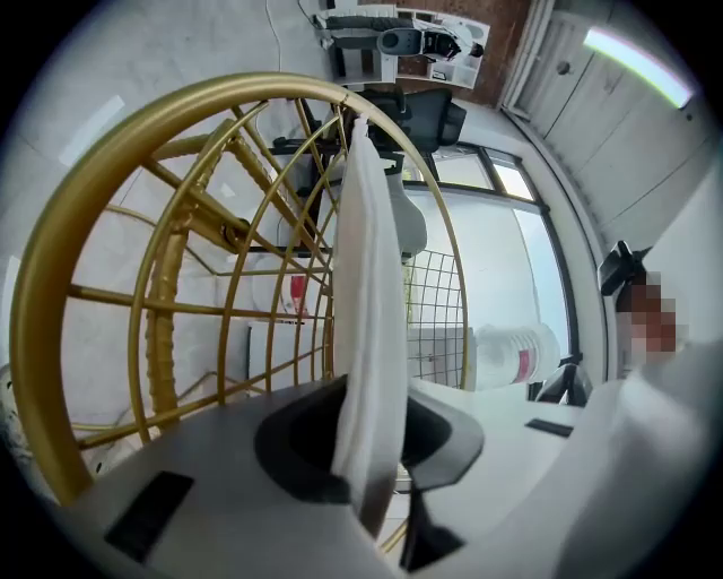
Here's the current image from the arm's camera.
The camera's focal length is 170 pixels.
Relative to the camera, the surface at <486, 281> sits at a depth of 128 centimeters.
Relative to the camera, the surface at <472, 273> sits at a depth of 132 centimeters.
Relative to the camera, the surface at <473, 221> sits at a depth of 146 centimeters.
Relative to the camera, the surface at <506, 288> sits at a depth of 122 centimeters.
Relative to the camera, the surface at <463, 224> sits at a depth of 147 centimeters.
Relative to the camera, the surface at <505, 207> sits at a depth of 144 centimeters.
